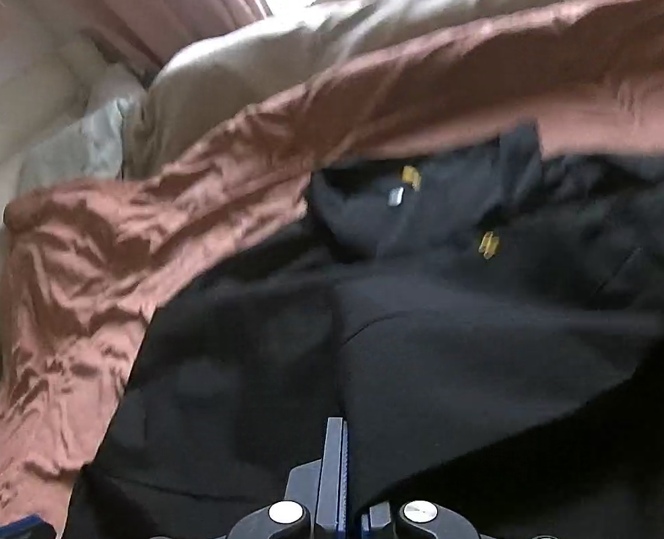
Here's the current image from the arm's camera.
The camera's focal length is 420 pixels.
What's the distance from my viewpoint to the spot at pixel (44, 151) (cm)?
~89.6 cm

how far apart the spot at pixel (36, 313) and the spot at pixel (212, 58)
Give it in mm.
~620 mm

